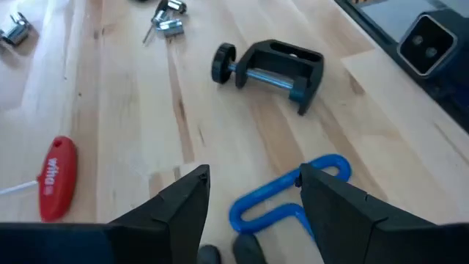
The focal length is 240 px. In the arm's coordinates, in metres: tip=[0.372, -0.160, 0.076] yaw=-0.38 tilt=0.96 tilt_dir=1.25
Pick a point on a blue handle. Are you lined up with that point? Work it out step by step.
Blue handle: at (272, 190)
Going straight down, the gripper lands at: (260, 220)
Error right in the picture ≈ 0.011 m
Error up in the picture ≈ 0.023 m
Picture right, in the arm's axes = (cos(yaw), sin(yaw)) = (cos(-0.38), sin(-0.38)) = (0.929, -0.371)
Picture up, in the arm's axes = (-sin(yaw), cos(yaw)) = (0.371, 0.929)
Move = error right × picture right + error up × picture up = 0.011 × (0.929, -0.371) + 0.023 × (0.371, 0.929) = (0.019, 0.017) m
Goal = tip + move = (0.372, -0.160) + (0.019, 0.017) = (0.391, -0.143) m
Length of the move = √(0.019² + 0.017²) = 0.025 m
Lined up (within 0.02 m)? 0.025 ≥ 0.02, so no
